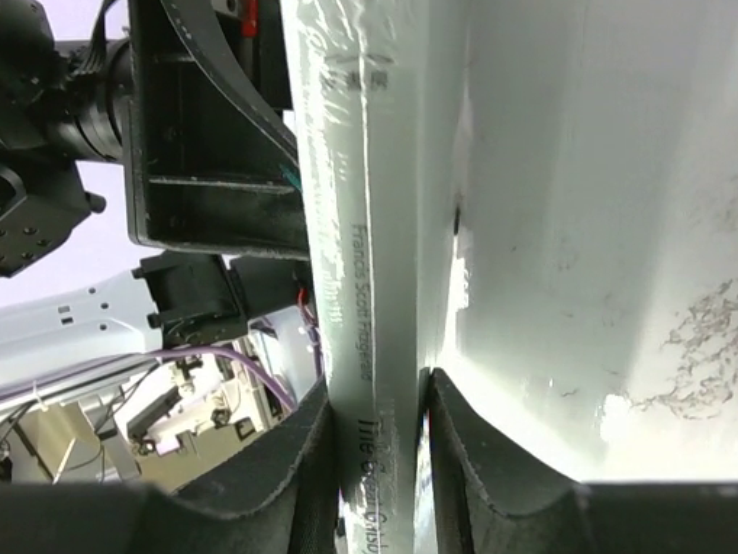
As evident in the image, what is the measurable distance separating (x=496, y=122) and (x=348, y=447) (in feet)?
0.466

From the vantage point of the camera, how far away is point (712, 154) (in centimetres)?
13.3

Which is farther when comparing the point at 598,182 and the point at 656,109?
the point at 598,182

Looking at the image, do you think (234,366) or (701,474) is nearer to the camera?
(701,474)

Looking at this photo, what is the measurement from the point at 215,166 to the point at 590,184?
124 mm

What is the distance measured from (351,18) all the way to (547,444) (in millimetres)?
222

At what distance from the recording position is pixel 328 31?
0.074 m

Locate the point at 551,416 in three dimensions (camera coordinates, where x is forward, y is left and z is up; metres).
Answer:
(0.237, -0.078, -0.060)

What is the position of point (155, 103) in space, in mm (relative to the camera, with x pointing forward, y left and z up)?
(189, 69, 56)

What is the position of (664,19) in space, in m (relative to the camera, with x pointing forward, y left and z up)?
(0.135, -0.071, 0.062)

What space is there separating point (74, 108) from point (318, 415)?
211 mm

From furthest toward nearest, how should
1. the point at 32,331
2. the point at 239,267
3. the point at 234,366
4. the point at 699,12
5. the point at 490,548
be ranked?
the point at 234,366
the point at 239,267
the point at 32,331
the point at 699,12
the point at 490,548

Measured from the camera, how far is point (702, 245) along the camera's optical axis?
0.470 feet

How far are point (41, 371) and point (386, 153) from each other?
491 millimetres

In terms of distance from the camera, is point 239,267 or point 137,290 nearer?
point 137,290

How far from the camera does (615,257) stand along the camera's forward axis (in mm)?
174

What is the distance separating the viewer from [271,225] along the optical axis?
0.638 feet

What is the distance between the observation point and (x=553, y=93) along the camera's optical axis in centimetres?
17.8

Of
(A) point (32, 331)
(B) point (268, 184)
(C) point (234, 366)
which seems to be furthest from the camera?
(C) point (234, 366)

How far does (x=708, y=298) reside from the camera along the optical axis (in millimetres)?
147

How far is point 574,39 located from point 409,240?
0.111 m

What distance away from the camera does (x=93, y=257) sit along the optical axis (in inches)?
30.98

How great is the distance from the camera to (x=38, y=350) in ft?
1.507
